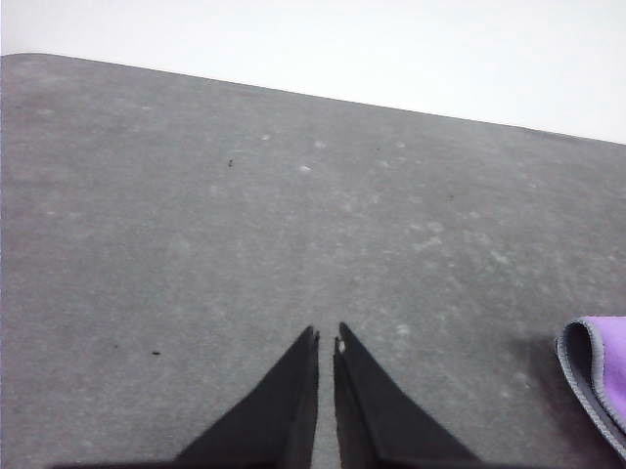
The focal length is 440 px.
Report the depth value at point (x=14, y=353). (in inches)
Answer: About 9.2 inches.
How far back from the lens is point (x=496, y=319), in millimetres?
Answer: About 325 millimetres.
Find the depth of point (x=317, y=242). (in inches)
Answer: About 14.5 inches.
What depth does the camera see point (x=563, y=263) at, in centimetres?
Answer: About 40.7 centimetres.
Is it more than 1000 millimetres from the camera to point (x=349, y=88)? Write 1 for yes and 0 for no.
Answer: 0
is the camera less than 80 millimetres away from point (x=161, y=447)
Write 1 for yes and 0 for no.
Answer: 0
